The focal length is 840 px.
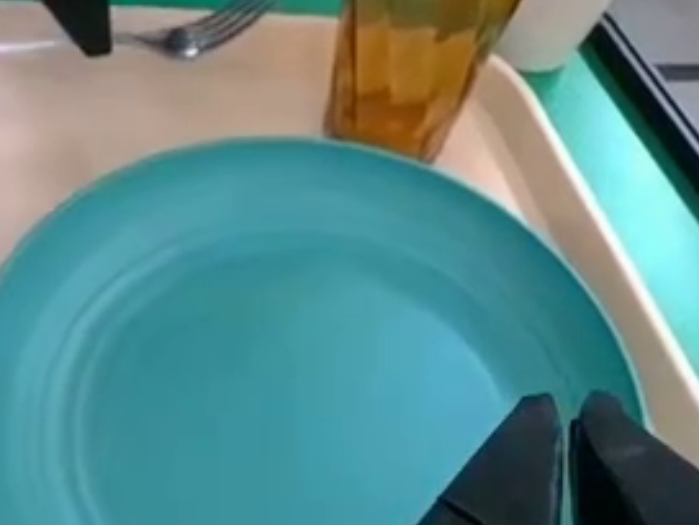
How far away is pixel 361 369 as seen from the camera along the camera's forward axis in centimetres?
34.6

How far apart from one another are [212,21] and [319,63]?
6.0 centimetres

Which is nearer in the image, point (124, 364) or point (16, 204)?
point (124, 364)

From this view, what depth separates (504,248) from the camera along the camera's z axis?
378 millimetres

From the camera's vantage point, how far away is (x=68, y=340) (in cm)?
31.3

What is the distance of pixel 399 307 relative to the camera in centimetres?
36.8

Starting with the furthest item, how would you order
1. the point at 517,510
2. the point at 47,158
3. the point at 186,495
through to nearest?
1. the point at 47,158
2. the point at 186,495
3. the point at 517,510

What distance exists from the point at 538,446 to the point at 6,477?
22.7 centimetres

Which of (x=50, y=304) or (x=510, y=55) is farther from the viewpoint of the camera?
(x=510, y=55)

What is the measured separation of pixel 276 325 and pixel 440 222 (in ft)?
0.293

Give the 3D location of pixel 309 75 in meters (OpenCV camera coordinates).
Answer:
(-0.019, -0.101, 0.471)

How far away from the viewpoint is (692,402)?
33.3 cm

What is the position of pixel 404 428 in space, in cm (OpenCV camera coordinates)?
(2.3, 6.5, 33.1)

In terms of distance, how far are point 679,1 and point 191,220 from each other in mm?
2368

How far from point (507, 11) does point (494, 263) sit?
0.362ft

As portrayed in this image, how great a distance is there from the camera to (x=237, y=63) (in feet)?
1.514

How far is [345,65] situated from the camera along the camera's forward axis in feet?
1.307

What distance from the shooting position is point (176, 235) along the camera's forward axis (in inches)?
13.86

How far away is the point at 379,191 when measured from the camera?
382mm

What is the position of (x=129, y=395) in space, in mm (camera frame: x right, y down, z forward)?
(-77, 48, 318)

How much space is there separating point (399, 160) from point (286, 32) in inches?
4.91

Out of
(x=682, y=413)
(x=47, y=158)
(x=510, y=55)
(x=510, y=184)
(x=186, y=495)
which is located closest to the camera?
(x=186, y=495)

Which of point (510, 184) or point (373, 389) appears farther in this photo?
point (510, 184)
